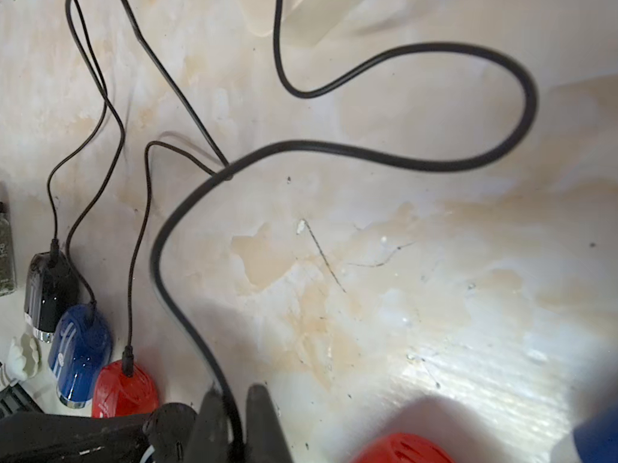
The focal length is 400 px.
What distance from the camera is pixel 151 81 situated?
0.24 m

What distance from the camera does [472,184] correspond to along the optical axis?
0.15m

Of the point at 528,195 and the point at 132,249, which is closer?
the point at 528,195

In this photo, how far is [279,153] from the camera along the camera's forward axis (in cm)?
19.4

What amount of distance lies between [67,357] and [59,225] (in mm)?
123

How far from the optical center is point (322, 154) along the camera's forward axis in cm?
18.0

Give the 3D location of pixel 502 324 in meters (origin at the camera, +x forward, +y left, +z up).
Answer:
(0.152, -0.062, -0.028)

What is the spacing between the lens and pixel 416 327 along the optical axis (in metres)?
0.17

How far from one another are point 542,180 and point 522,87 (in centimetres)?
2.8

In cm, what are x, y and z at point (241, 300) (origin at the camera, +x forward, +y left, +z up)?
(22.3, 3.8, -3.5)

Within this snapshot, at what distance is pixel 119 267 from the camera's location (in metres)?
0.30

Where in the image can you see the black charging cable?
(299, 144)

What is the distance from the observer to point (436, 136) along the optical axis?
153 millimetres

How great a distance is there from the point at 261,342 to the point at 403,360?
0.251 ft

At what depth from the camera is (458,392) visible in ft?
0.54

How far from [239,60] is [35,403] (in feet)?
1.52

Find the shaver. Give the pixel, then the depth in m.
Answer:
(170, 438), 0.181 m

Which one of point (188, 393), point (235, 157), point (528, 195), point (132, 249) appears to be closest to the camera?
point (528, 195)
